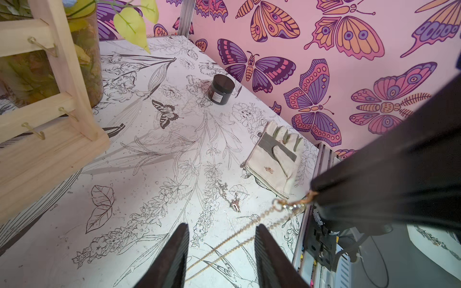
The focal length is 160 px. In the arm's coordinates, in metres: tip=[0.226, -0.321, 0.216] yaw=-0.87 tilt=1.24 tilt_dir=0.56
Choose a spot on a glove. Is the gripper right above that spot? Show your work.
Glove: pixel (272, 159)
Spot straight below the gripper: (171, 272)
Offset right in the image ~ 0.225 m
Offset up in the image ~ 0.243 m
Image right, in the arm's axes = (cos(yaw), sin(yaw)) = (cos(-0.87), sin(-0.87)) = (0.645, -0.764)
Image up, in the arm's axes = (-sin(yaw), cos(yaw)) = (0.764, 0.645)
Move = offset right * image right + offset up * image up = 0.225 * (0.645, -0.764) + 0.243 * (0.764, 0.645) = (0.331, -0.015) m
Target = tip + move = (0.226, -0.321) + (0.331, -0.015) = (0.557, -0.336) m
Distance to move = sqrt(0.331**2 + (-0.015)**2) = 0.331 m
Lined up (within 0.02 m)? 0.331 >= 0.02, so no
